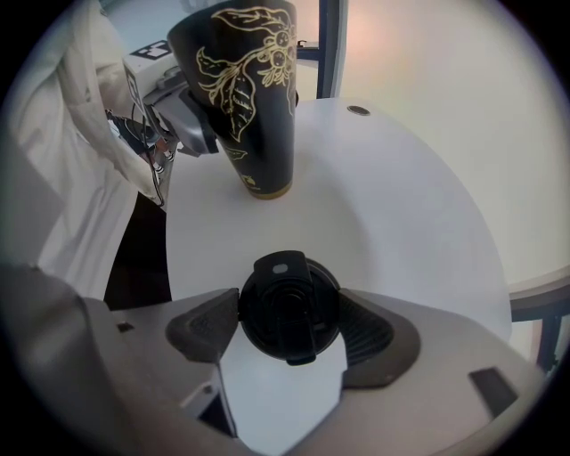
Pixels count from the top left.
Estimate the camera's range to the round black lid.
7.5 cm
